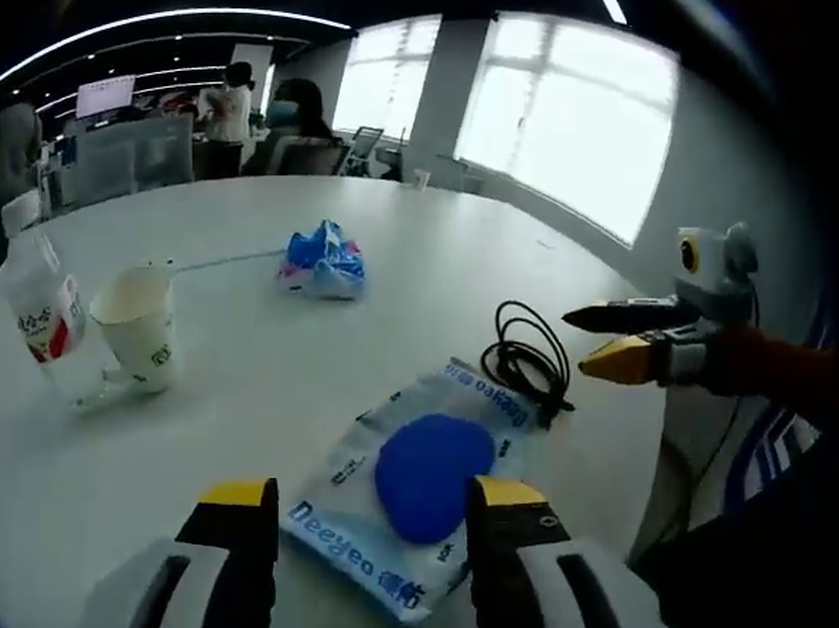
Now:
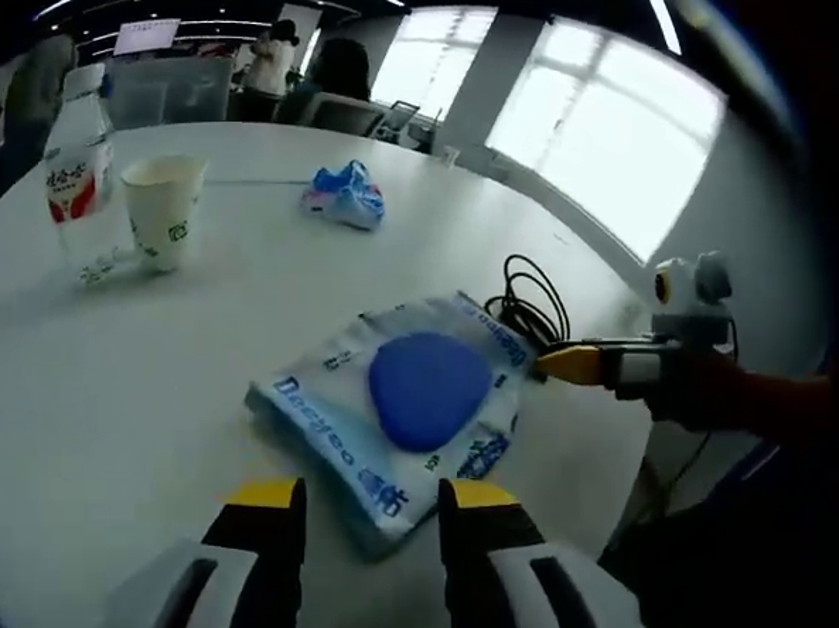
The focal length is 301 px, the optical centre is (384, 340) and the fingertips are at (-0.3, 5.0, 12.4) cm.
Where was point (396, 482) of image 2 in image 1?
[413, 578]
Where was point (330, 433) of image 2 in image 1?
[349, 550]
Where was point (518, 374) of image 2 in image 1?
[521, 434]
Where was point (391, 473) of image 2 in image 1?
[407, 571]
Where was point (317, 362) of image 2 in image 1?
[325, 481]
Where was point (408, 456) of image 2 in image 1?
[421, 550]
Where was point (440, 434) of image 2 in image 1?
[450, 520]
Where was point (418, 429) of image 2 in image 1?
[427, 521]
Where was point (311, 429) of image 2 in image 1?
[331, 552]
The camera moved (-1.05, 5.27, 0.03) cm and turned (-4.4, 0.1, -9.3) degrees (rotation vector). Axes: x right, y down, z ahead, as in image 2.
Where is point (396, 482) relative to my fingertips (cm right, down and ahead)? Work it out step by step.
Same point in image 1: (413, 578)
Lens distortion: too large to triangulate
Depth by eye ≈ 14.1 cm
Right of the camera ≈ 0.6 cm
Down from the camera ≈ 7.2 cm
From the fingertips = (right, down, depth) − fingertips = (0.6, 7.2, 14.1) − (-0.3, 5.0, 12.4) = (0.9, 2.2, 1.7) cm
Would closing now pinch that exact spot? no
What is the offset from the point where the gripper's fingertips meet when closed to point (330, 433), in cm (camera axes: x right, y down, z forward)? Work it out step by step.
Same point in image 1: (349, 550)
Lens distortion: too large to triangulate
Depth by eye ≈ 14.1 cm
Right of the camera ≈ -2.7 cm
Down from the camera ≈ 4.6 cm
From the fingertips = (right, down, depth) − fingertips = (-2.7, 4.6, 14.1) − (-0.3, 5.0, 12.4) = (-2.4, -0.4, 1.7) cm
Would closing now pinch that exact spot? no
